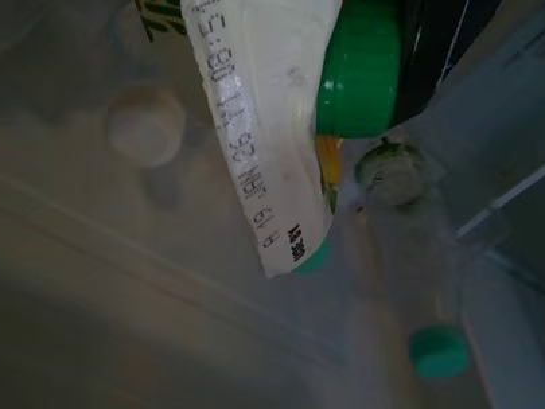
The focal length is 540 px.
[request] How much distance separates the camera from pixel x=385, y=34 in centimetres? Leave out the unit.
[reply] 7.3
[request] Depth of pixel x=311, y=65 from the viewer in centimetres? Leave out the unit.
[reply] 6.8
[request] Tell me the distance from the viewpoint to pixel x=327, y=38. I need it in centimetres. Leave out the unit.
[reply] 6.7
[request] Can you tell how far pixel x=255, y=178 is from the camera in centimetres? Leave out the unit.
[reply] 7.4
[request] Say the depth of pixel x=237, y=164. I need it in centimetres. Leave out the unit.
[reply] 7.1
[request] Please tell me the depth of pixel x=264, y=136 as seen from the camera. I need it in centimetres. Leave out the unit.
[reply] 7.1
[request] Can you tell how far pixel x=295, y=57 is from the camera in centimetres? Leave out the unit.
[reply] 6.6
